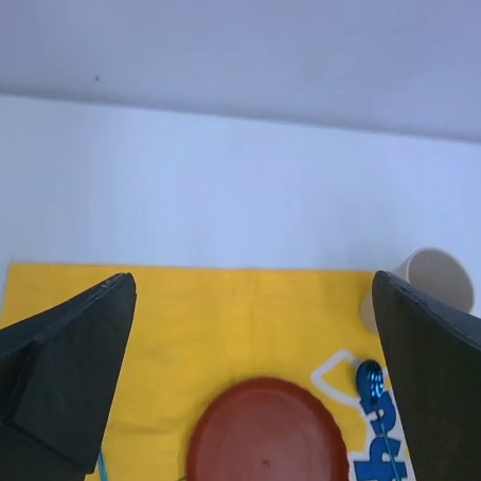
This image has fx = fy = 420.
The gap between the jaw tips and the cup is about 16.0 in.
